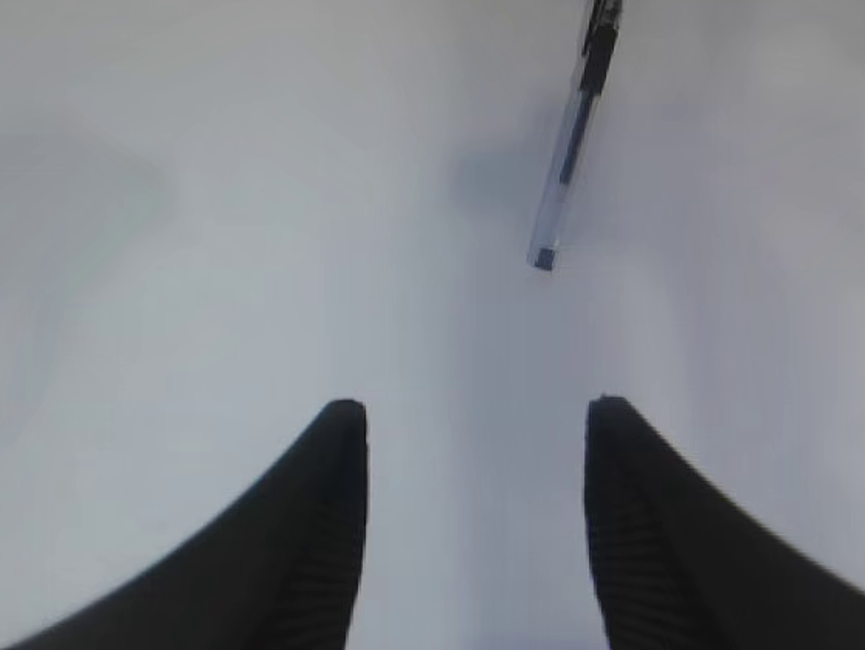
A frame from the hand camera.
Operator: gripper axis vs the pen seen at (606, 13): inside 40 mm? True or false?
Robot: False
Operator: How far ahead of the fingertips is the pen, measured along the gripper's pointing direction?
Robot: 258 mm
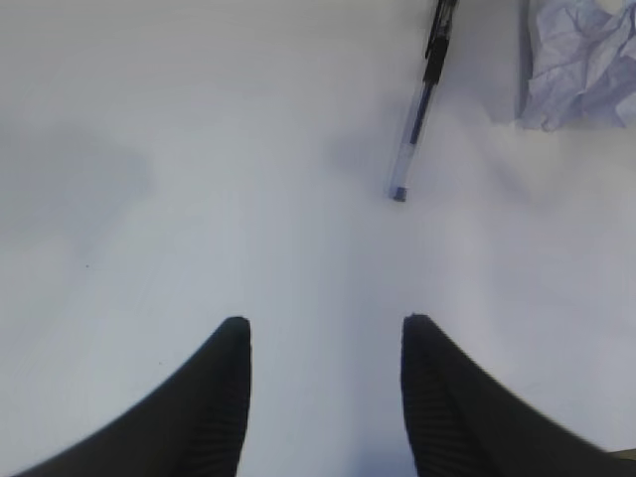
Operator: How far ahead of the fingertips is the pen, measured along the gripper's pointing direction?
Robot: 256 mm
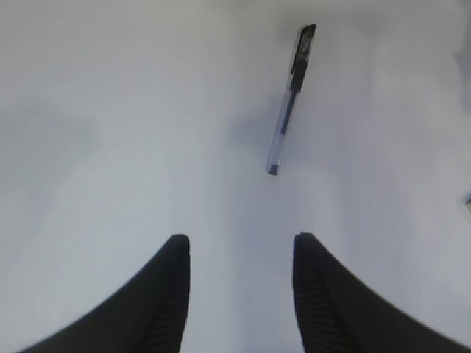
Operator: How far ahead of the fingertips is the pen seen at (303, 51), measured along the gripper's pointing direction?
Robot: 260 mm
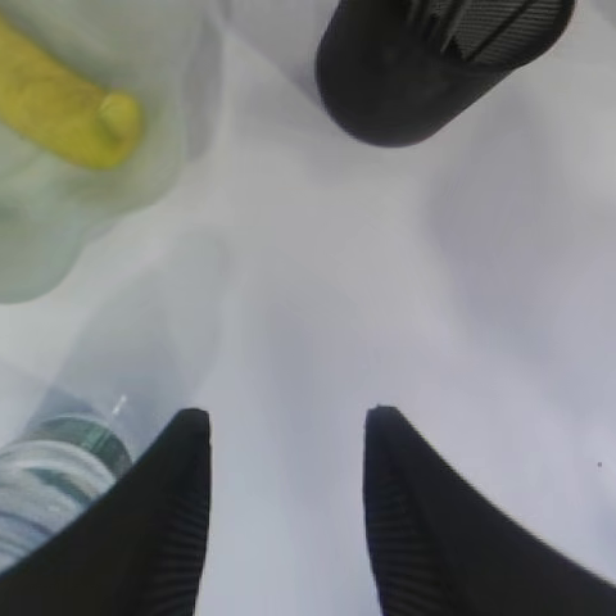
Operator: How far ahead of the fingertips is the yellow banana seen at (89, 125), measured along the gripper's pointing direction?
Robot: 152 mm
